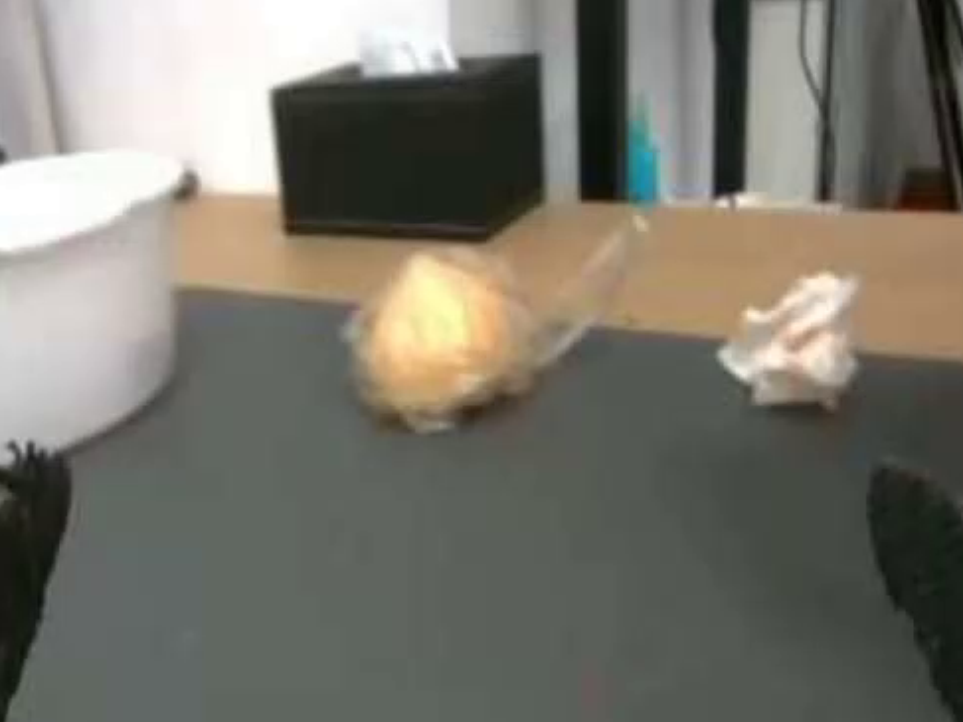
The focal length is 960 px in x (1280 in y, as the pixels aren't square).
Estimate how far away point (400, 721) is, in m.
0.315
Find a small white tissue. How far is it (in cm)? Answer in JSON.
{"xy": [789, 353], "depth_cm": 44.5}
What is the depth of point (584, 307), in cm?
58.0
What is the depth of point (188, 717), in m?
0.328
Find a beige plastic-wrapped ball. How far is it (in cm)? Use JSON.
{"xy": [439, 343], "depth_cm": 46.4}
